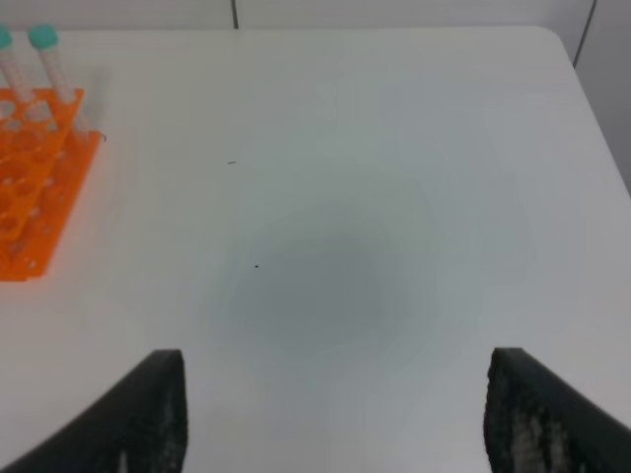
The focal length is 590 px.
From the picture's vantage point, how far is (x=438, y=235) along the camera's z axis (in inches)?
18.61

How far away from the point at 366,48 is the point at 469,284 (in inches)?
12.71

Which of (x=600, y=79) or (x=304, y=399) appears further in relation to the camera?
(x=600, y=79)

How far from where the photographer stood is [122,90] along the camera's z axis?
610mm

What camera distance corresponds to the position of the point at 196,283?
0.448 m

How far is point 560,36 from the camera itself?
26.54 inches

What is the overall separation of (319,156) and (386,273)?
5.63 inches

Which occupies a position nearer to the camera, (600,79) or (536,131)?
(536,131)

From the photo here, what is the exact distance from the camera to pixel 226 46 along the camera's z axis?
2.160 feet

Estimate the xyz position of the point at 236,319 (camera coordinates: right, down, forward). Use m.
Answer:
(-0.056, 0.057, 0.426)

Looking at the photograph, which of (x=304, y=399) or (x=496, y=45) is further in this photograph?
(x=496, y=45)

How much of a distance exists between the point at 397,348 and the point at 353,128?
0.238 meters

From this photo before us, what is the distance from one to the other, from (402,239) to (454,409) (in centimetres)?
14.3

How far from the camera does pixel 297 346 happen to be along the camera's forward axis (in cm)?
41.1

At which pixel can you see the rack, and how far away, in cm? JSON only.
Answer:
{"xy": [35, 186], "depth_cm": 44.6}

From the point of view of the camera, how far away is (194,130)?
56.6 cm

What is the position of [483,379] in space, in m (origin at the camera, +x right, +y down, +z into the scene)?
(0.111, 0.091, 0.389)

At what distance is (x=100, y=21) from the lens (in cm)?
67.8
